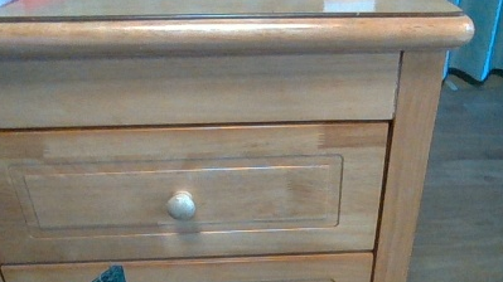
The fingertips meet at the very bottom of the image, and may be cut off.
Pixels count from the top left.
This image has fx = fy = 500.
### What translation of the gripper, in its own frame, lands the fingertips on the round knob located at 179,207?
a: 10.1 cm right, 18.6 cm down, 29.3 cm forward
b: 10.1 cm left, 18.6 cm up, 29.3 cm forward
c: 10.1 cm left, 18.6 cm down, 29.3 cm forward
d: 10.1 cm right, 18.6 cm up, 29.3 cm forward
c

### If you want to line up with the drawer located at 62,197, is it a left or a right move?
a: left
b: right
a

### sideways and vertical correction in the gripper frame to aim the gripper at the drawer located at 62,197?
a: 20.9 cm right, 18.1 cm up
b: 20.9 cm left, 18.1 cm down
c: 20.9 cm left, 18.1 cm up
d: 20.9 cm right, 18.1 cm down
b

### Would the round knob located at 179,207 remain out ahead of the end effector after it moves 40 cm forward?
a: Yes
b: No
b

